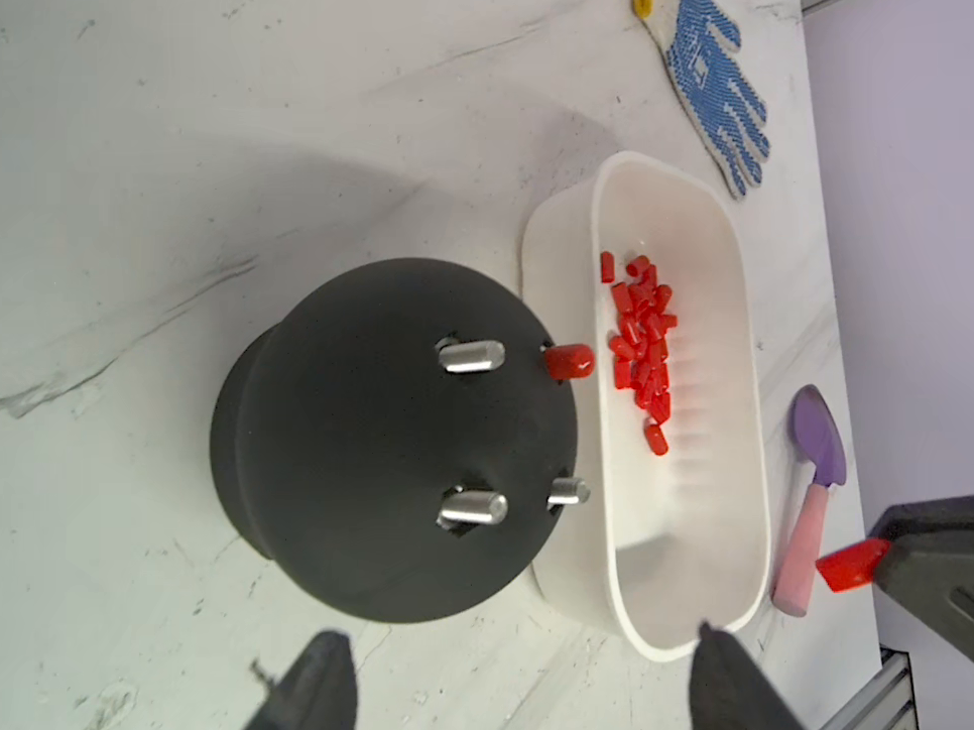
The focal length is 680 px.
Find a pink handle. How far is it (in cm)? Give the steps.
Position in the image: (816, 513)
Edges: (787, 614), (819, 484)
Size in pixels = sqrt((819 - 787)^2 + (614 - 484)^2) = 134 px
Real size: about 10.4 cm
Depth = focal length * real size / size in pixels = 680 * 10.4 / 134 = 52.8 cm
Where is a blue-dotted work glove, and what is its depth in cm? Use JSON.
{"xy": [695, 34], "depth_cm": 58.0}
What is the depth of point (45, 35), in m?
0.24
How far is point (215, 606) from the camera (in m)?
0.25
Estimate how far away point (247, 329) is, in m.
0.27
